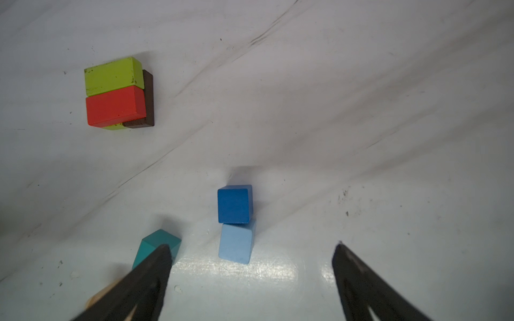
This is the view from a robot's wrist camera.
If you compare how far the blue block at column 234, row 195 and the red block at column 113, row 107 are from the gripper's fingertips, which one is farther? red block
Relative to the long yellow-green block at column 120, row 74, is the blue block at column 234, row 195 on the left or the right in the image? right
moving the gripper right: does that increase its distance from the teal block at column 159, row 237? yes
